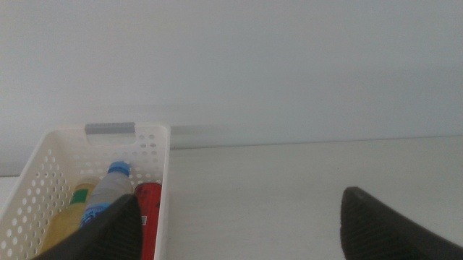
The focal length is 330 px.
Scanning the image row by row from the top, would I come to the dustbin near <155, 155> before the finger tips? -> yes
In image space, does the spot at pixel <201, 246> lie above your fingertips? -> no
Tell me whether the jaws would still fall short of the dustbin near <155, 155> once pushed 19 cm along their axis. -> yes
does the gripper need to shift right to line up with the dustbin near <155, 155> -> no
